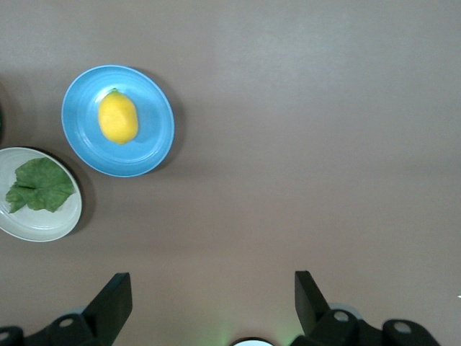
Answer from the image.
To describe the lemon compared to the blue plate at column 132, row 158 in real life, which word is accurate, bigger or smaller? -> Smaller.
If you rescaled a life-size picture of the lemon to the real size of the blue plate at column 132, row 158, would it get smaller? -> No.
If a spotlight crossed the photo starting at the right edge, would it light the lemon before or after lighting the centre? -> After.
